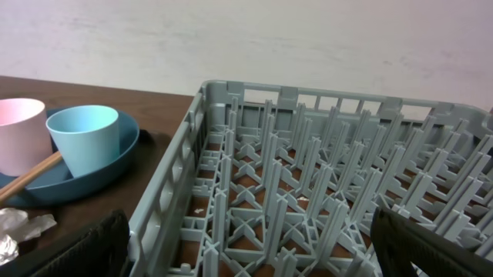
[request] If the camera had to dodge the blue plate at (55, 188), which way should it dodge, right or left?
[reply] right
[request] Where, left or right, would the blue cup be in a top-bottom flipped copy of the picture?
[reply] left
